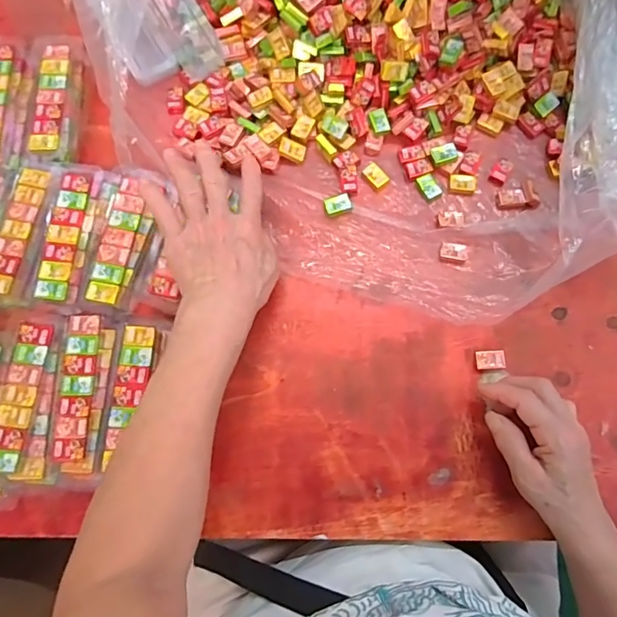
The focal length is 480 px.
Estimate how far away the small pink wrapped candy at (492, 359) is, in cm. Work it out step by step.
Edges: (474, 361), (505, 358)
Actual span ≈ 2.8 cm
Apparent span = √((505 - 474)² + (361 - 358)²) = 31 px
Depth = focal length · actual span / apparent span = 480 · 2.8 / 31 = 43.4 cm
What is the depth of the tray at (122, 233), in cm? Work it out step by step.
Edges: (139, 180), (102, 306)
Actual span ≈ 11.8 cm
Apparent span = √((139 - 102)² + (306 - 180)²) = 131 px
Depth = focal length · actual span / apparent span = 480 · 11.8 / 131 = 43.2 cm
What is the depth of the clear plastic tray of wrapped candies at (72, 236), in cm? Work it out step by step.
Edges: (91, 170), (44, 302)
Actual span ≈ 12.6 cm
Apparent span = √((91 - 44)² + (302 - 170)²) = 140 px
Depth = focal length · actual span / apparent span = 480 · 12.6 / 140 = 43.2 cm
